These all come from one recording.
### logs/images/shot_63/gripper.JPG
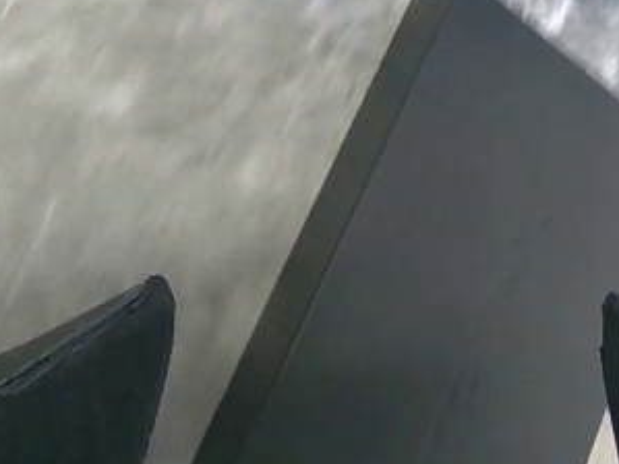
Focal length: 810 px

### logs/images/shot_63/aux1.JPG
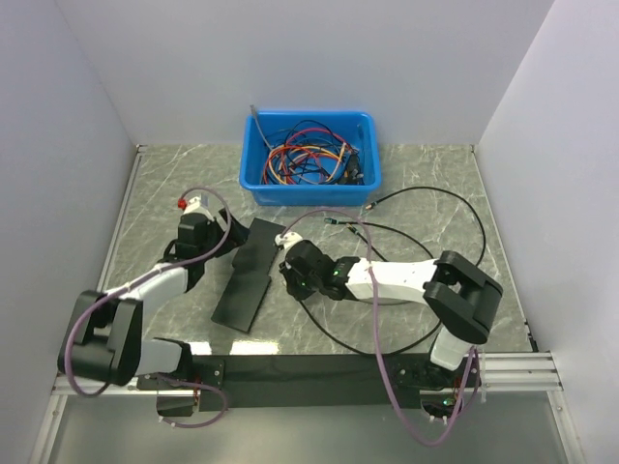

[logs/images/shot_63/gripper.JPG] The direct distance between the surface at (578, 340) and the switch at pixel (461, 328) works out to 4.1 cm.
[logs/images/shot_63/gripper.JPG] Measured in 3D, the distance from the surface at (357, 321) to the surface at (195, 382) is 4.3 cm.
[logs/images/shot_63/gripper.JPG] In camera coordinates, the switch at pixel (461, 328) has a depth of 20.4 cm.
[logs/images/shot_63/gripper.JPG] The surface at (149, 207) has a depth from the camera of 19.7 cm.
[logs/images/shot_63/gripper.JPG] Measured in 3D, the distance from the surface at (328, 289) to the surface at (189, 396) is 4.4 cm.
